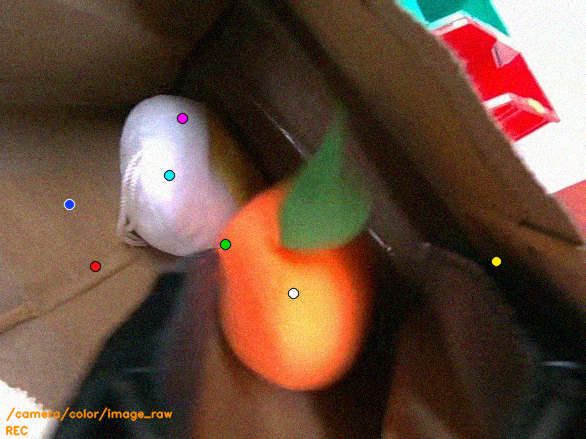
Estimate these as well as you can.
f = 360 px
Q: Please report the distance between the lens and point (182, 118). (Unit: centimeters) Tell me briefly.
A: The z-distance from the camera to point (182, 118) is 13.1cm.
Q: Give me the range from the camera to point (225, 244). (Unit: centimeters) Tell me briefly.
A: The z-distance from the camera to point (225, 244) is 10.7cm.
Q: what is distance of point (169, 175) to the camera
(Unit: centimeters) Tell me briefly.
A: The camera sees point (169, 175) at a depth of 12.0cm.
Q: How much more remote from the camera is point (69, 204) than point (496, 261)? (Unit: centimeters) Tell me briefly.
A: The camera's distance to point (69, 204) is greater than its distance to point (496, 261) by 4.8cm.
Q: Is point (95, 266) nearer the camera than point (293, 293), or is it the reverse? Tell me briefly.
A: Checking point (95, 266) against point (293, 293), the one with less depth is point (293, 293).
